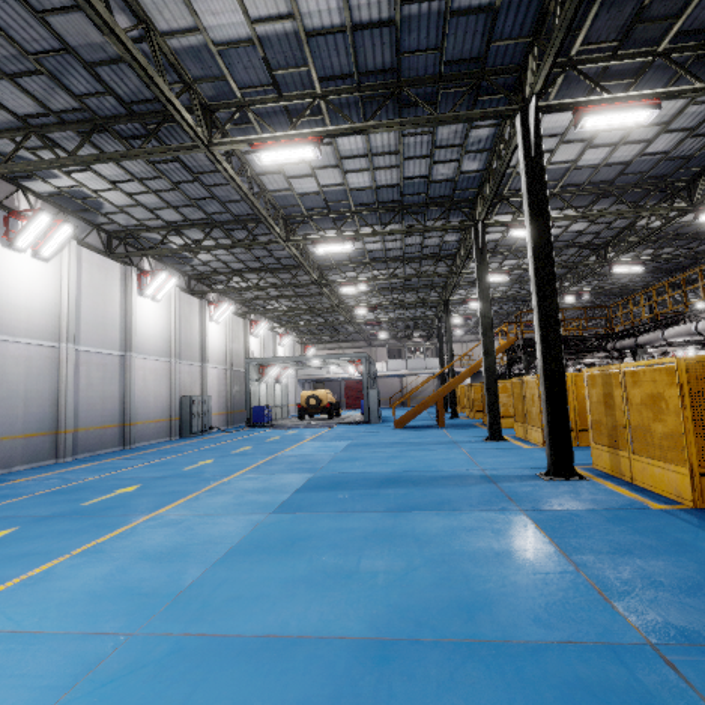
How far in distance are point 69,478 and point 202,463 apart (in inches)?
138

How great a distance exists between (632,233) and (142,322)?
24.2 m

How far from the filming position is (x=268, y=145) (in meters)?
11.2

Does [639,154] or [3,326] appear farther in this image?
[639,154]

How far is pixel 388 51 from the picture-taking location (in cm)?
1020

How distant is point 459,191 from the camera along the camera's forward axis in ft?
57.7

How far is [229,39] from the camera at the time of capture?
31.4 ft

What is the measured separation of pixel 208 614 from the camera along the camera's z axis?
14.2 ft

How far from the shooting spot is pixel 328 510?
26.4 feet

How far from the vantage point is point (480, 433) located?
20.7 metres

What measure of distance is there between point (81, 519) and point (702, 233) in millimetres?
29044

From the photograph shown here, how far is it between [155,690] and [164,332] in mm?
22925

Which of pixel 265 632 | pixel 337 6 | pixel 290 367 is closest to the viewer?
pixel 265 632

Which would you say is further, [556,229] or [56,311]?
[556,229]

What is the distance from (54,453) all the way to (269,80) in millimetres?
13916

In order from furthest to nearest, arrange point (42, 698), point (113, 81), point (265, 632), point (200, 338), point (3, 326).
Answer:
1. point (200, 338)
2. point (3, 326)
3. point (113, 81)
4. point (265, 632)
5. point (42, 698)

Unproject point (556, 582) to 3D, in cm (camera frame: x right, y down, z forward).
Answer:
(197, 221, 476)

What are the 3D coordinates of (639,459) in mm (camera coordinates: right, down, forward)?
(5224, 1933, 8952)

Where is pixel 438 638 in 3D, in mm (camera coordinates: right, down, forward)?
(653, 2191, 3784)

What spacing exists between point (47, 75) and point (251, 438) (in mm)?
16732

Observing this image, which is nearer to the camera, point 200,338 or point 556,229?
point 556,229

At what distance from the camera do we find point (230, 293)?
109 feet

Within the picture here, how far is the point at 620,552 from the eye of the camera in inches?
218
